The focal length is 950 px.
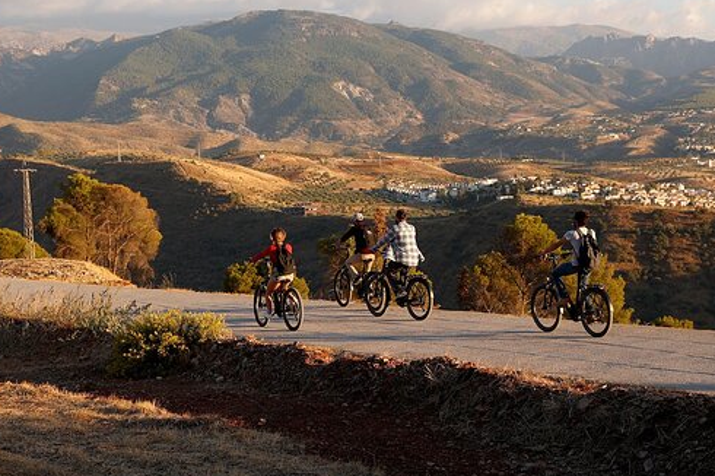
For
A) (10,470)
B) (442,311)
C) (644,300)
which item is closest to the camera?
(10,470)

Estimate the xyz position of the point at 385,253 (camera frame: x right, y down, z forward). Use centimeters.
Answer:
(50, 27, 1651)

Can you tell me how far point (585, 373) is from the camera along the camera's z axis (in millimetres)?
11274

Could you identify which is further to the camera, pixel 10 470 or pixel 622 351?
pixel 622 351

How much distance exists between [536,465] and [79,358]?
8.89 metres

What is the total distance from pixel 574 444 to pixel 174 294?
1570 cm

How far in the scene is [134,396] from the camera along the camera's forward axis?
13.1 meters

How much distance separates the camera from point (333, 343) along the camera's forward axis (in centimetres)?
1431

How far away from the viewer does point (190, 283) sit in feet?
210

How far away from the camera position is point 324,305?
19.7 metres

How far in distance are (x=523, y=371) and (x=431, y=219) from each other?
217ft

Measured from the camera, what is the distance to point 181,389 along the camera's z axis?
13.5 meters

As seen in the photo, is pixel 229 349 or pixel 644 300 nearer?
pixel 229 349

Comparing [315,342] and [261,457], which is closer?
[261,457]

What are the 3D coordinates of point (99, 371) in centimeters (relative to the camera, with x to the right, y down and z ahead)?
(-398, 206, 1479)

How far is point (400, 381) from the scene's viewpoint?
11.9m

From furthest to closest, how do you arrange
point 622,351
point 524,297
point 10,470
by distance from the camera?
point 524,297 → point 622,351 → point 10,470

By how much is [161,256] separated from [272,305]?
2287 inches

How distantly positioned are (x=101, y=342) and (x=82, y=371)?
0.97m

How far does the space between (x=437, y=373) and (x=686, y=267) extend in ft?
152

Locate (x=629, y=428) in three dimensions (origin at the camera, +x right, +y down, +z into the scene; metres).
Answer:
(2.69, 1.88, 9.37)

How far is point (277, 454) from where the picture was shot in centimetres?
978

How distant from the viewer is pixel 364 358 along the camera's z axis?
12.8 metres
